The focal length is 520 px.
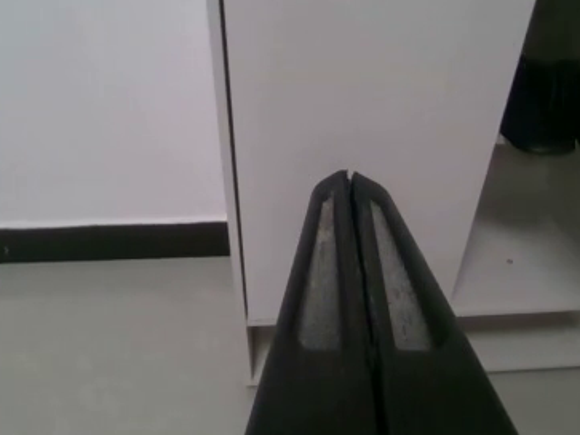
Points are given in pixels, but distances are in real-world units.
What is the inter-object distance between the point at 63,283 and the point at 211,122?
35.7 cm

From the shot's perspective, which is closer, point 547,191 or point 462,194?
point 462,194

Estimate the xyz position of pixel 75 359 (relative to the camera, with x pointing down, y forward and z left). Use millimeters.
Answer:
(199, 741, 300)

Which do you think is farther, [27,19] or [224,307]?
[224,307]

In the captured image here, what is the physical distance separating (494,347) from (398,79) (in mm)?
466

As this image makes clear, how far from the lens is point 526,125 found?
53.3 centimetres

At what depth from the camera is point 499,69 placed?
1.373ft

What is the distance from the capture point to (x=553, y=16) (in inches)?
26.14

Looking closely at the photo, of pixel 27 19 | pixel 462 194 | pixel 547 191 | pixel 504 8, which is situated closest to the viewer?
pixel 504 8

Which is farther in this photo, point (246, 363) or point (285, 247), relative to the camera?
point (246, 363)

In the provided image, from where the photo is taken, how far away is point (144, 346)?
2.472 ft

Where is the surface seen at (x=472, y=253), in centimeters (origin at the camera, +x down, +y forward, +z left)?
(4.9, 70.0, -24.8)

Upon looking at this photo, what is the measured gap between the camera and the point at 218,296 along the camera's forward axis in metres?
0.81

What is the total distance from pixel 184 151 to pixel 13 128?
0.23 m

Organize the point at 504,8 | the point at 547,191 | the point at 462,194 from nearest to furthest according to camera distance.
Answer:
the point at 504,8, the point at 462,194, the point at 547,191

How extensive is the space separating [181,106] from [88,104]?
0.402 feet

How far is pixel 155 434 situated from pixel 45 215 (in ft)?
1.24

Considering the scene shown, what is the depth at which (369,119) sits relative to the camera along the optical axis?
436mm

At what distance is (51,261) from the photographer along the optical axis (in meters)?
0.86

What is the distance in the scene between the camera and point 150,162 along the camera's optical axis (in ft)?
2.53

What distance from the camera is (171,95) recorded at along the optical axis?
705mm

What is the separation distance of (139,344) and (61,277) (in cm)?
19.3

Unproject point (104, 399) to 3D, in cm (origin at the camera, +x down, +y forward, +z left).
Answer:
(24.0, 69.7, 24.5)
